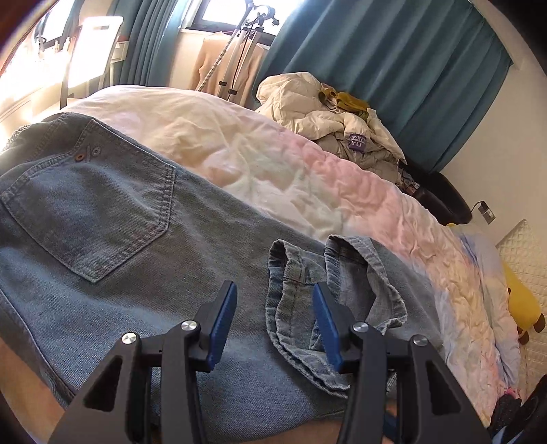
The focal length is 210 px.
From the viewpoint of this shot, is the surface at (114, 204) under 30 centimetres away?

yes

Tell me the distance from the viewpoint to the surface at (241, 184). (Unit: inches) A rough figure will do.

approx. 11 inches

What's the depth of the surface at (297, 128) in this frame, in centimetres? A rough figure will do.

approx. 82 centimetres

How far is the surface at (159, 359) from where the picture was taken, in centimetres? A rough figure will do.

approx. 6 centimetres

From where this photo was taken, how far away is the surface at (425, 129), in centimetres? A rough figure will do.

approx. 118 centimetres

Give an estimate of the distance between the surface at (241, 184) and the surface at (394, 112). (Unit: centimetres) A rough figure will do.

approx. 150 centimetres

